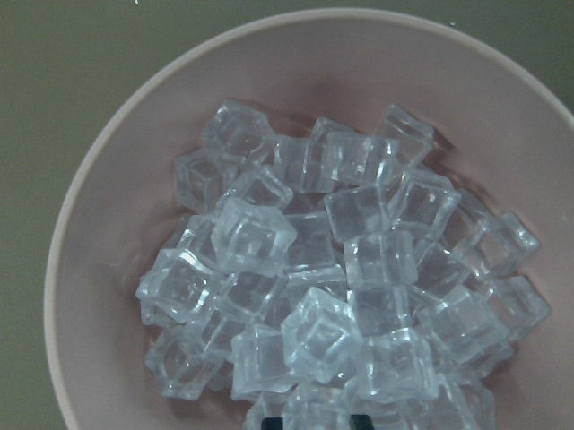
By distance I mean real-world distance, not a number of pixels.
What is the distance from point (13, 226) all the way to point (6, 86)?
0.092 m

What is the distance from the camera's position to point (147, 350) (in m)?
0.211

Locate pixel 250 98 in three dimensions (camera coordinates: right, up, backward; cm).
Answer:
(-1.8, 5.7, -20.2)

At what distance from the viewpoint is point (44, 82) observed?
26.6 centimetres

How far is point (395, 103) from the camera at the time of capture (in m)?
0.201

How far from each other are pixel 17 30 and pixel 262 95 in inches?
7.58

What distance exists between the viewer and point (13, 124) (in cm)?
26.9

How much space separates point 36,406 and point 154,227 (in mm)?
144

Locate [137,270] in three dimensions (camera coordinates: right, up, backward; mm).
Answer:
(-76, -27, -213)

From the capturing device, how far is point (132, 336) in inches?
8.24

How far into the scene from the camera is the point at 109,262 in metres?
0.200

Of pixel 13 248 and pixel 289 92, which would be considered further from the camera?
pixel 13 248

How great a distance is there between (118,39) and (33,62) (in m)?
0.057

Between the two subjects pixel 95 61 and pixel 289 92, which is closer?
pixel 289 92

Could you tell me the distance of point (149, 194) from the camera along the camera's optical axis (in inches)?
8.12

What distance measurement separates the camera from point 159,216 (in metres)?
0.211

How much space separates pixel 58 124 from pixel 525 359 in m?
0.297

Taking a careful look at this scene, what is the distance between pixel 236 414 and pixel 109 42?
23.8 cm

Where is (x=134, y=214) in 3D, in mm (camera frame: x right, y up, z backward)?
(-75, 1, -205)

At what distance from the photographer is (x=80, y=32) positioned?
269mm
